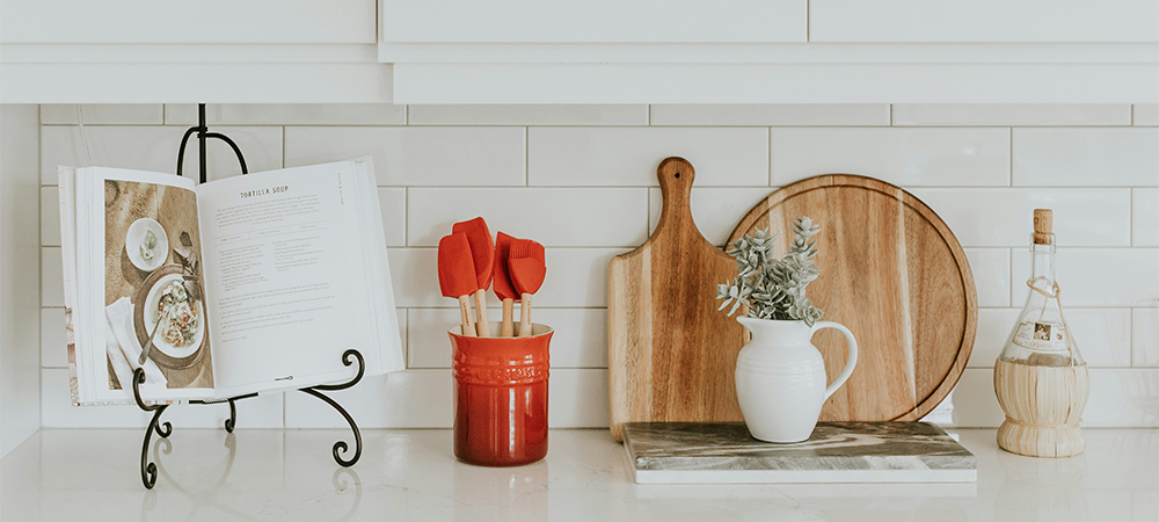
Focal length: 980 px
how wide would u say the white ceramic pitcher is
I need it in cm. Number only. 14.5
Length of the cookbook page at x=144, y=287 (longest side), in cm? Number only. 25.9
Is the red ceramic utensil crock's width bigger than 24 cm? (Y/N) N
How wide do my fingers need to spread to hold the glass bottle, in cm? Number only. 11.1
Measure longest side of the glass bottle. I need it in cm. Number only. 30.0
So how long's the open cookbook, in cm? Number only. 38.4
